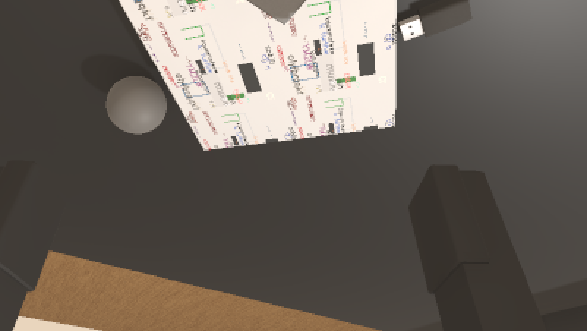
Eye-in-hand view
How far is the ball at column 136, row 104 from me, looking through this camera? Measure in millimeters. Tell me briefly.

Its depth is about 254 millimeters.

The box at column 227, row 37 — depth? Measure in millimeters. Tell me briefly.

About 183 millimeters.

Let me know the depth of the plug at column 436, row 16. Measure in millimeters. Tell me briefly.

Somewhere near 232 millimeters.

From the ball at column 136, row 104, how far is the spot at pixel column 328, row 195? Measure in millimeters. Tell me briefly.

Estimated: 213 millimeters.

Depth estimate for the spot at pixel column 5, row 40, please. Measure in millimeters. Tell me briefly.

Around 251 millimeters.

